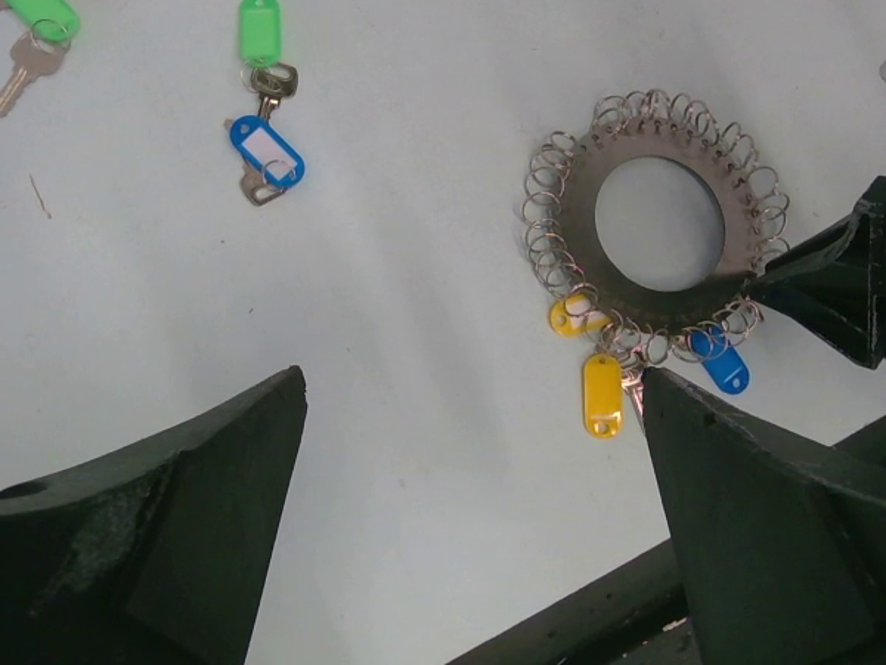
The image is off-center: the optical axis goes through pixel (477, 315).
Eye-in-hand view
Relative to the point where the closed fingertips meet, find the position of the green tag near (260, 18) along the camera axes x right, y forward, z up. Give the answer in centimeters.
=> (-12.3, 17.8, 18.7)
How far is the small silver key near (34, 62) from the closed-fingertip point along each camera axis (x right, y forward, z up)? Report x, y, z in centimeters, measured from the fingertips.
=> (-23.7, 16.0, 15.4)
